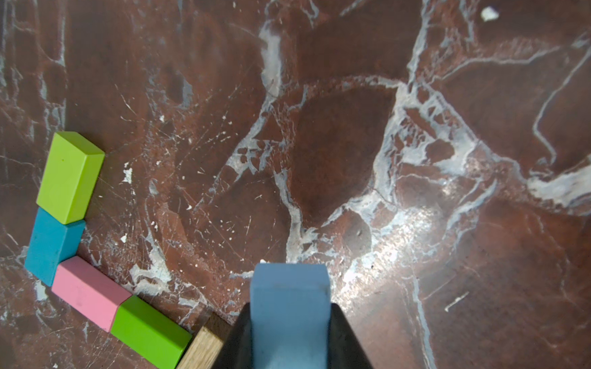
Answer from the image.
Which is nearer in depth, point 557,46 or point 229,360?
Point 229,360.
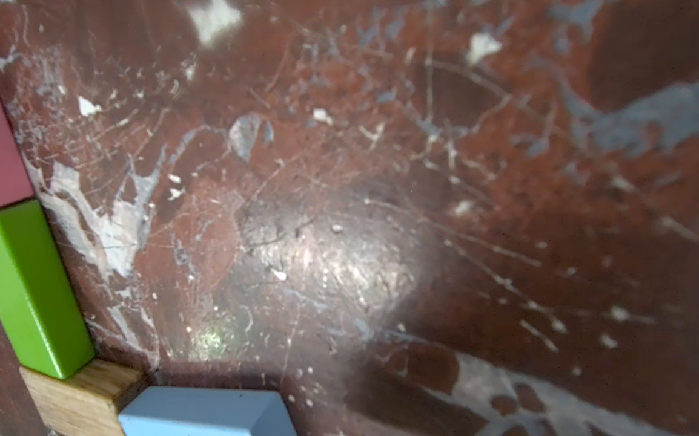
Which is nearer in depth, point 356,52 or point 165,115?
Point 356,52.
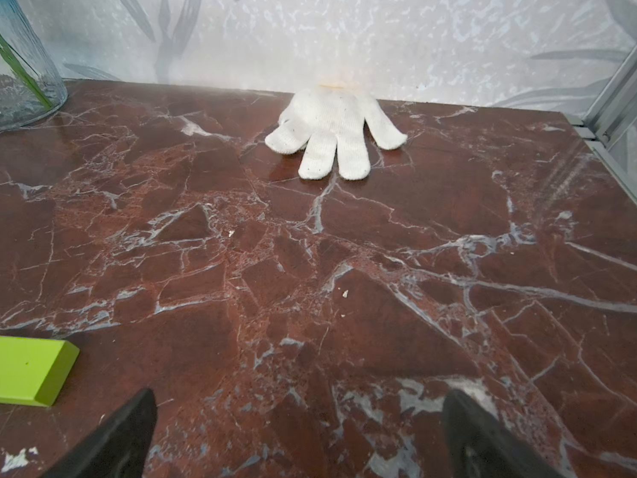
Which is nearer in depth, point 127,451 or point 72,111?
Point 127,451.
